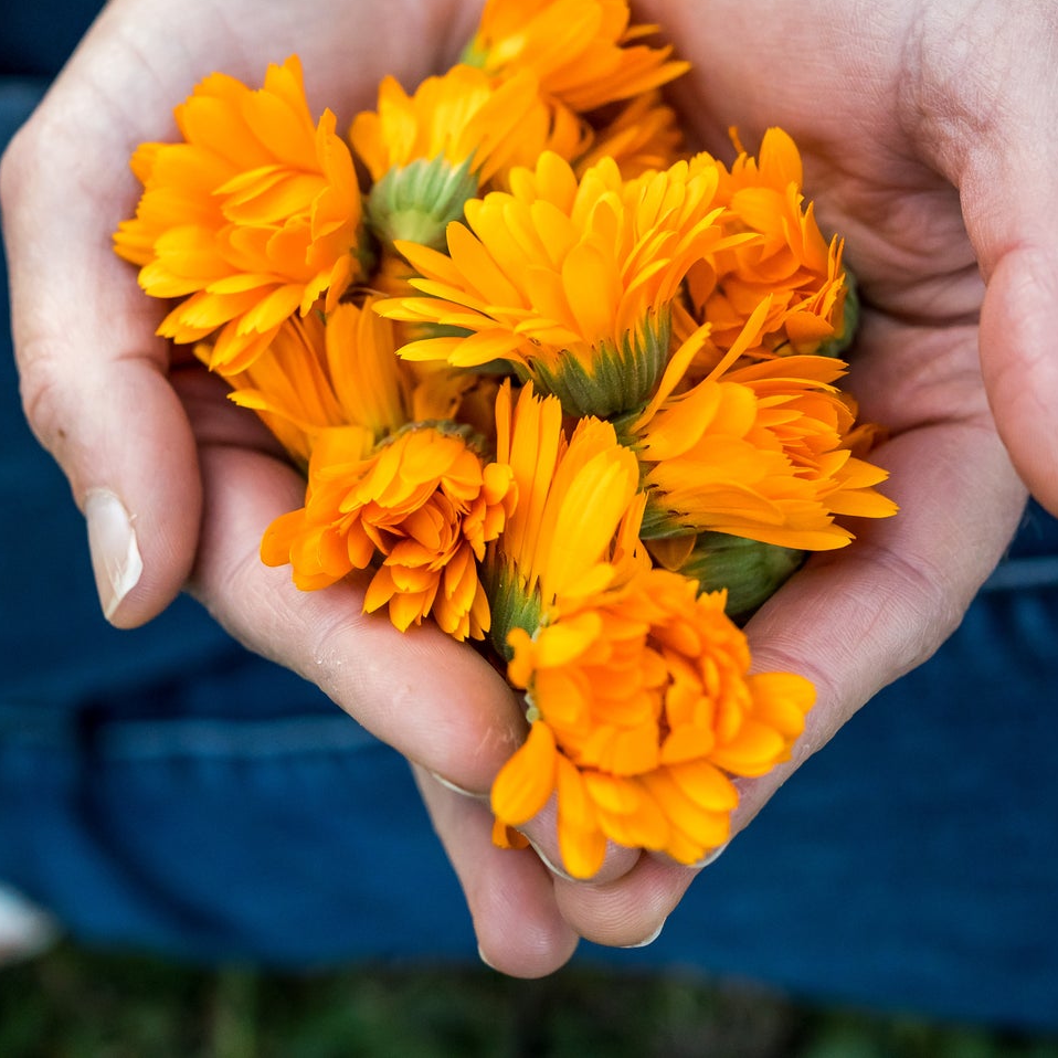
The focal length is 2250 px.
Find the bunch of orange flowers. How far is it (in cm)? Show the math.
Pixel: (535, 380)
Edges: (296, 62), (727, 831)
Apparent size = sqrt((727 - 296)^2 + (831 - 62)^2) = 882 px
Real size ≈ 12.5 cm
Depth = focal length * real size / apparent size = 2250 * 12.5 / 882 = 31.9 cm
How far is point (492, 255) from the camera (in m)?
0.32
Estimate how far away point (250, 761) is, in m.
0.46
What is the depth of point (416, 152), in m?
0.35
